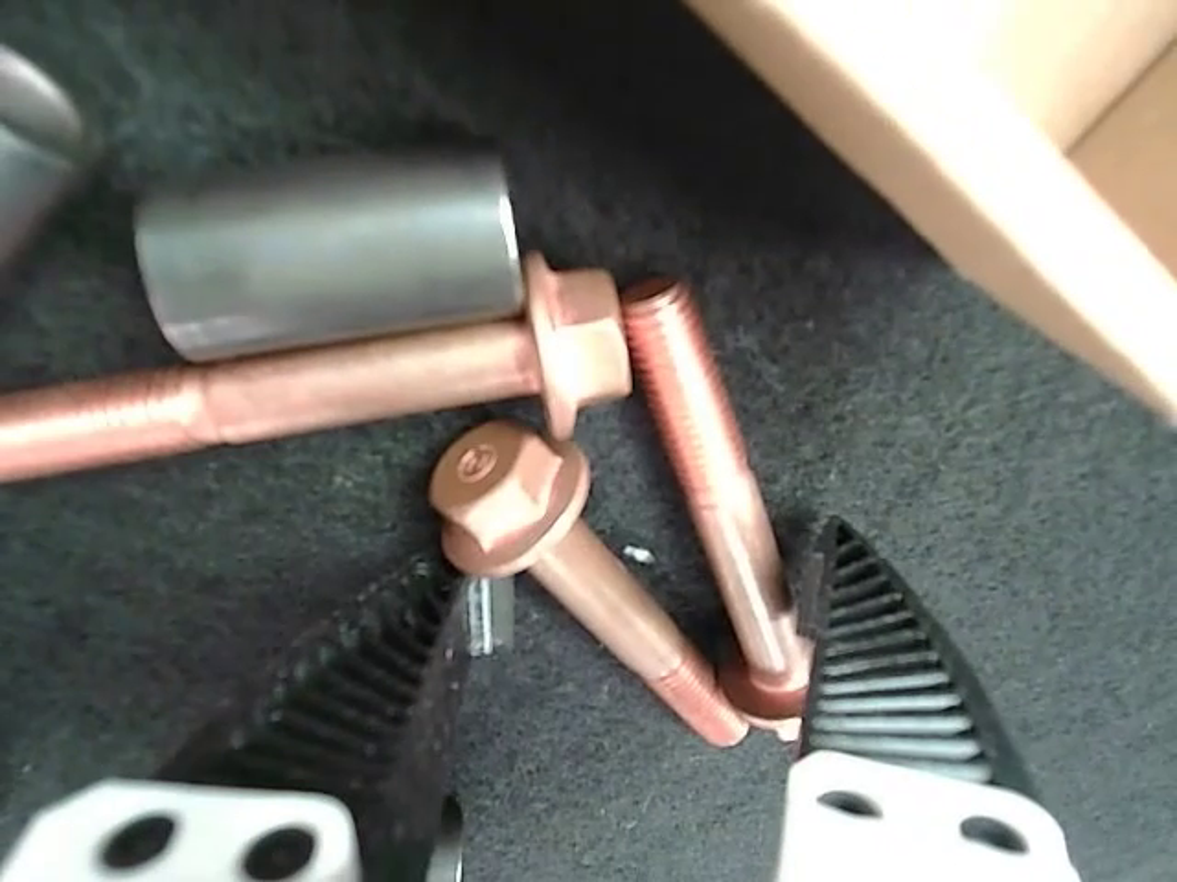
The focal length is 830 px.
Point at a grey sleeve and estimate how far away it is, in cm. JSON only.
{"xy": [322, 248], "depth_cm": 8.9}
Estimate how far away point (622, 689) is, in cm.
14.9
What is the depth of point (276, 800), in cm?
7.6
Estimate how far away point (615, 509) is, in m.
0.132
